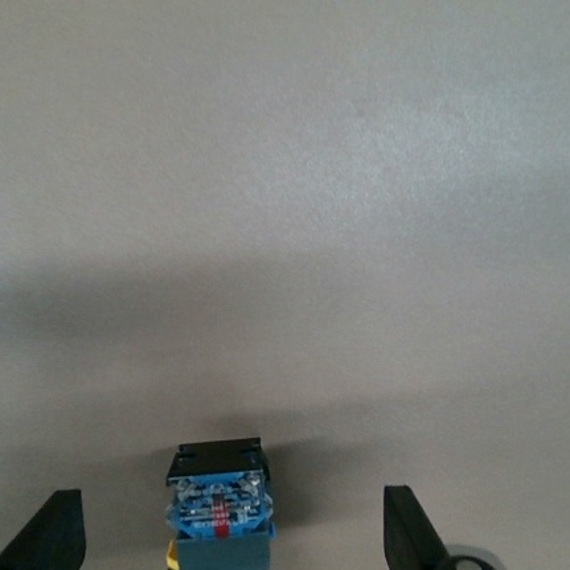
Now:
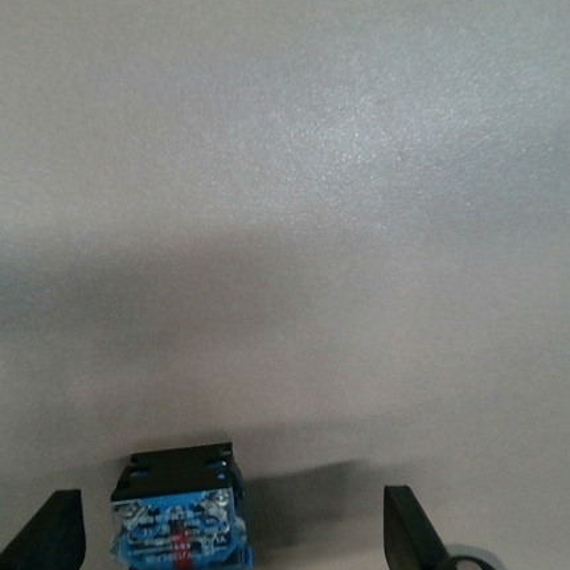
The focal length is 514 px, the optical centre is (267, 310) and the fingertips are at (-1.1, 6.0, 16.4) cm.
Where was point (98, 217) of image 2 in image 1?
[128, 244]
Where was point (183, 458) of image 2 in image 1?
[222, 447]
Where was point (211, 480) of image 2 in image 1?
[245, 464]
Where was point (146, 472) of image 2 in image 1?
[192, 458]
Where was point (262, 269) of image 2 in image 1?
[280, 285]
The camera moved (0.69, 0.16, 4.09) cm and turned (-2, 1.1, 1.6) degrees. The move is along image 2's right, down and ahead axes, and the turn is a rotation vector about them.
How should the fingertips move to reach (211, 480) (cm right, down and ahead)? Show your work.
Match in image 1: (245, 464)
Lens distortion: small
Corrected for the turn = (245, 464) rotated by (2, -1.1, -1.6) degrees = (239, 445)
Shift in y = 445 - 480 = -35 px
Pixels from centre = 445 - 310 = 135 px
Depth = (focal length × move down - pixels from centre × move ahead) / shift = (514 × 0.16 - 135 × 4.09) / (-35) = (82.24 - 552.15) / (-35) = -469.91 / (-35) = 13.4 cm
Right of the camera = (x - centre x) × depth / focal length = (211 - 267) × 13.4 / 514 = -1.5 cm
Down from the camera = (y - centre y) × depth / focal length = (480 - 310) × 13.4 / 514 = 4.4 cm
From the fingertips = (right, down, depth) - fingertips = (-1.5, 4.4, 13.4) - (-1.1, 6.0, 16.4) = (-0.4, -1.6, -3.0) cm
Between the fingers? no
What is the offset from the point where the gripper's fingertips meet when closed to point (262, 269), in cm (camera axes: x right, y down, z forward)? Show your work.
Match in image 1: (280, 285)
Lens distortion: small
Corrected for the turn = (280, 285) rotated by (2, -1.1, -1.6) degrees = (269, 267)
Shift in x = 269 - 262 = 7 px, too small to triangulate
Depth by eye ≈ 15.0 cm
Right of the camera = (x - centre x) × depth / focal length = (262 - 267) × 15.0 / 514 = -0.1 cm
Down from the camera = (y - centre y) × depth / focal length = (269 - 310) × 15.0 / 514 = -1.2 cm
From the fingertips = (right, down, depth) - fingertips = (-0.1, -1.2, 15.0) - (-1.1, 6.0, 16.4) = (1.0, -7.2, -1.4) cm
Between the fingers? no
